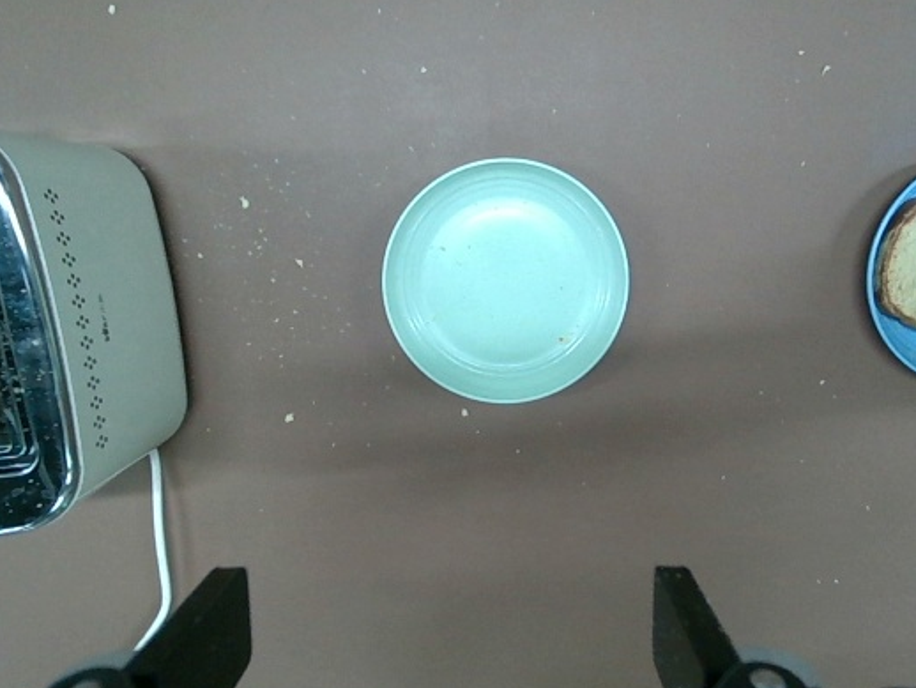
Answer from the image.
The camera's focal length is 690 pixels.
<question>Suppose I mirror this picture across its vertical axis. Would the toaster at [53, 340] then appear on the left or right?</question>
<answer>Right</answer>
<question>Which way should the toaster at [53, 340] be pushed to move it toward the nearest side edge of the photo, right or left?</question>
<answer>Left</answer>
